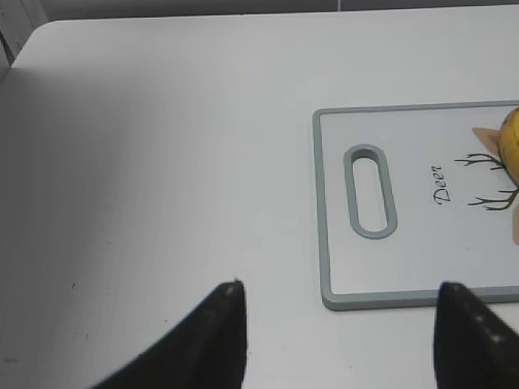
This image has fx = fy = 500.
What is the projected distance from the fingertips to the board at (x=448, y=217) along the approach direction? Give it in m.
0.298 m
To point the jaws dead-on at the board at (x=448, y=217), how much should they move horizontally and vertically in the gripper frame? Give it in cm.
right: 9.8 cm / down: 10.6 cm
